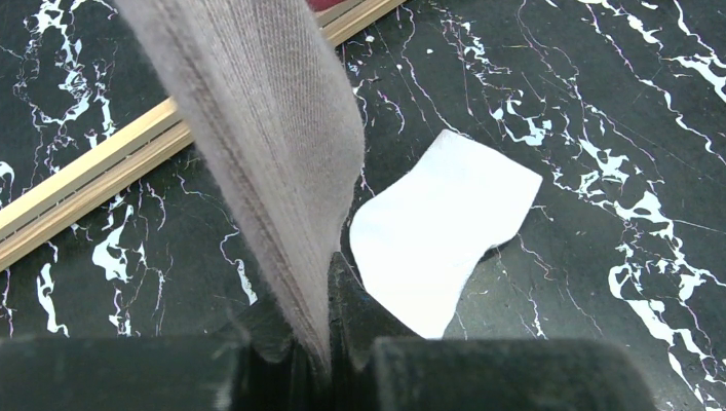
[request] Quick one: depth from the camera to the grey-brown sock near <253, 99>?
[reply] ~72 mm.
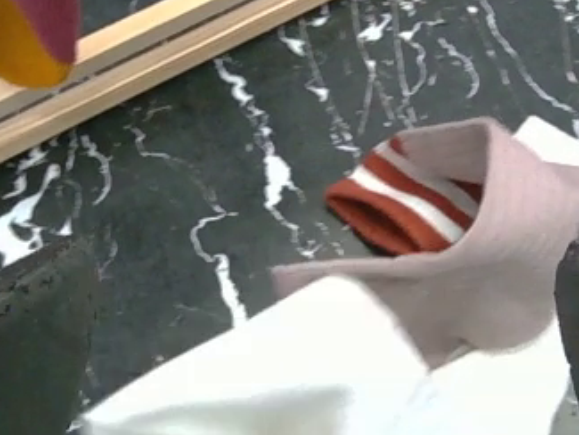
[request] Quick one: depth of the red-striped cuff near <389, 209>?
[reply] ~335 mm.
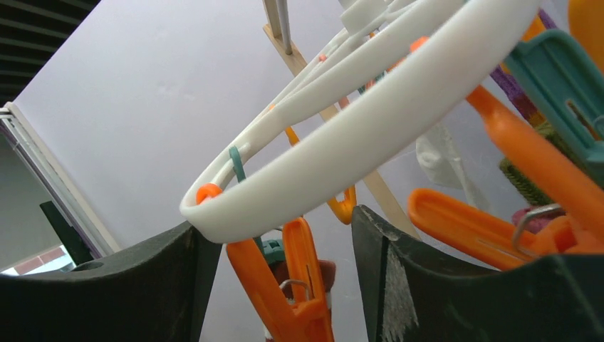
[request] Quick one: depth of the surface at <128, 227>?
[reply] ~774 mm.
